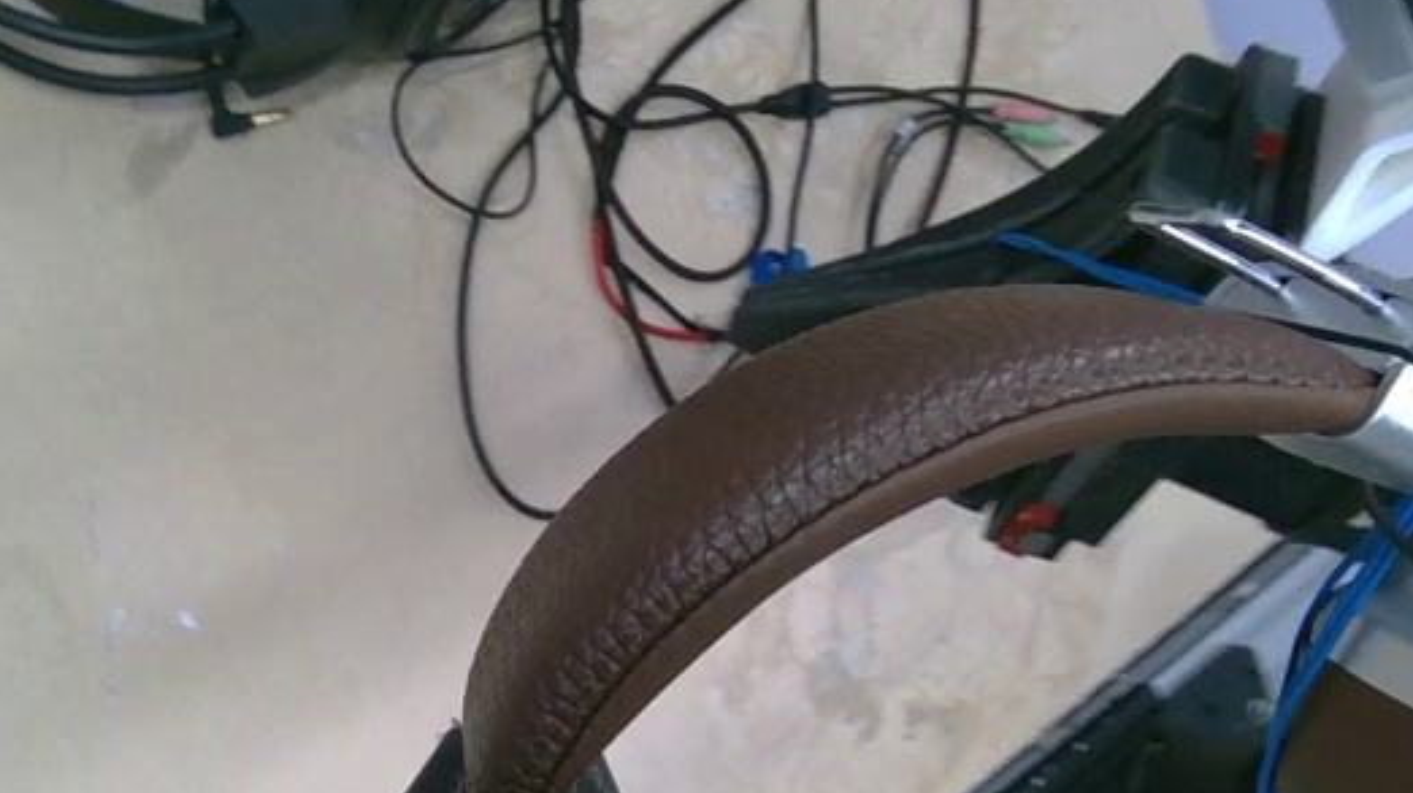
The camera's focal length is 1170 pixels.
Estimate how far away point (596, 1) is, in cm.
45.9
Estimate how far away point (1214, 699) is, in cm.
59.9
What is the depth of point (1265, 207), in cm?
22.1
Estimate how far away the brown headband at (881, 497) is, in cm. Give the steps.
Actual span ≈ 7.8 cm
Edges: (466, 750), (1193, 309)
Span in pixels = sqrt((1193 - 466)^2 + (750 - 309)^2) = 850 px
Distance = focal length * actual span / span in pixels = 1170 * 7.8 / 850 = 10.7 cm
